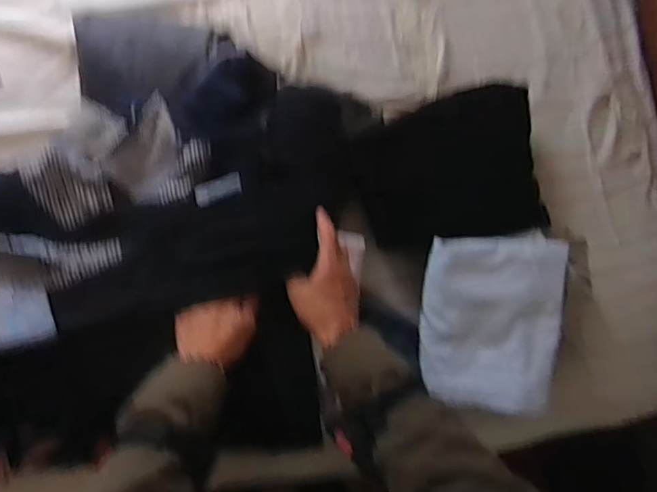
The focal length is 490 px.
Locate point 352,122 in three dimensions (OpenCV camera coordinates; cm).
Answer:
(4.2, -21.3, 84.0)

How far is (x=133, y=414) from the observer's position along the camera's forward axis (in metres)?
0.464

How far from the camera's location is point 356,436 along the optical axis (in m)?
0.510

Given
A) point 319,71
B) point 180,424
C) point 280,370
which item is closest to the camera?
point 180,424

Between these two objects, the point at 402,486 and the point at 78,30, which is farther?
the point at 78,30

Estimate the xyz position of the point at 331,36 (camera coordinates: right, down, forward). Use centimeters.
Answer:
(0.6, -39.0, 90.9)

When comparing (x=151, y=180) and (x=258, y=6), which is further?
(x=258, y=6)

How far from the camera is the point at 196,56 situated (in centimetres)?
76.6

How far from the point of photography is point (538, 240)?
0.807 metres

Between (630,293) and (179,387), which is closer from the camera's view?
(179,387)

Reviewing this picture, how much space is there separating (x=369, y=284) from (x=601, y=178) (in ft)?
1.590

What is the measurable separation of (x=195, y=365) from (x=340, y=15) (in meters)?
0.719

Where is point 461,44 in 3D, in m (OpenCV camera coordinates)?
(0.266, -0.403, 0.977)

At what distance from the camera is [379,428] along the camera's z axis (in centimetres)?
47.5

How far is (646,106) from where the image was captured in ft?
3.137

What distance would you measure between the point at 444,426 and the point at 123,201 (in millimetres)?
496

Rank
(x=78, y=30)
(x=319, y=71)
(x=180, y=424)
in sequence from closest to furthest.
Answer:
(x=180, y=424) < (x=78, y=30) < (x=319, y=71)

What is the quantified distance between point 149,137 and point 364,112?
14.62 inches

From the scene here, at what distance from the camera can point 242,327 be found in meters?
0.555

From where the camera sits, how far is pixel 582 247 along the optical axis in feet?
2.944

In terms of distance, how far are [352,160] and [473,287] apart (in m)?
0.286

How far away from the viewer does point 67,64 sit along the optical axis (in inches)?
33.81

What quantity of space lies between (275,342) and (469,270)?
0.338m
